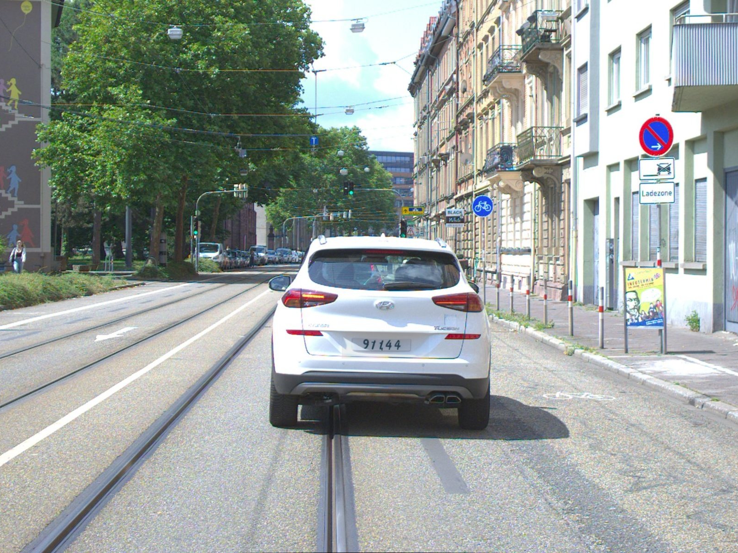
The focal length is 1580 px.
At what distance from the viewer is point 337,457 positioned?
11.6 meters

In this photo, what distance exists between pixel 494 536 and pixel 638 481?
253 cm

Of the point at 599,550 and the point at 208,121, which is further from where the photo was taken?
the point at 208,121

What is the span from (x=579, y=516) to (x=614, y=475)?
184cm

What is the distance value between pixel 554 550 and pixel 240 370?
11.7 meters

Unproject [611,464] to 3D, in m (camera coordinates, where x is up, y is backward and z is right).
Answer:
(-1.37, -11.56, 1.77)

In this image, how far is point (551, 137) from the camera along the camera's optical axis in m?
51.0

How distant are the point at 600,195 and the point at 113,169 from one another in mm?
36279

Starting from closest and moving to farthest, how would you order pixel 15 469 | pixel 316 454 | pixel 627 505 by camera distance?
pixel 627 505 < pixel 15 469 < pixel 316 454

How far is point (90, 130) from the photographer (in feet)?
246

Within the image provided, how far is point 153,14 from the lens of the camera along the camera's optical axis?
71.1 meters

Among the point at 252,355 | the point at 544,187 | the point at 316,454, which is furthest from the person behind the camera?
the point at 544,187

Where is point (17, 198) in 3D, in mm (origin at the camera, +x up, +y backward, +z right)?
(3751, -76875, -17131)

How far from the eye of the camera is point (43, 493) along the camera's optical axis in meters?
9.57

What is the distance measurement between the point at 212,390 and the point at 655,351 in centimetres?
898

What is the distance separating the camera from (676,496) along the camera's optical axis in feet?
33.2

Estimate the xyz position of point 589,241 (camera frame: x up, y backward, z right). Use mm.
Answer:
(944, -43141, 6009)

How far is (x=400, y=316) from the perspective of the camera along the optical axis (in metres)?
12.3

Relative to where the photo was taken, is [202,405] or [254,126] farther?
[254,126]

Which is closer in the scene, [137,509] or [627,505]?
[137,509]

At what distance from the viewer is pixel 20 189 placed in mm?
76946

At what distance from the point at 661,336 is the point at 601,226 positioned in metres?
15.2

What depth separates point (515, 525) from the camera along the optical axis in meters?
8.74
